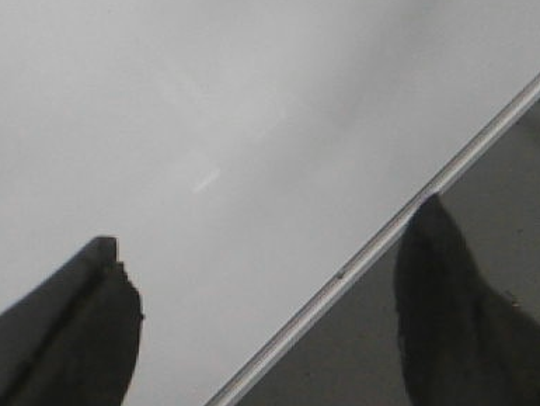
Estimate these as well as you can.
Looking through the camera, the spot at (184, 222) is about 38 centimetres away.
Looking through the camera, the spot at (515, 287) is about 117 centimetres away.
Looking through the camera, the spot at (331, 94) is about 41 centimetres away.
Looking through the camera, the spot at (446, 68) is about 45 centimetres away.
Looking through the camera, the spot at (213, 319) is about 42 centimetres away.
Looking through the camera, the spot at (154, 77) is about 34 centimetres away.
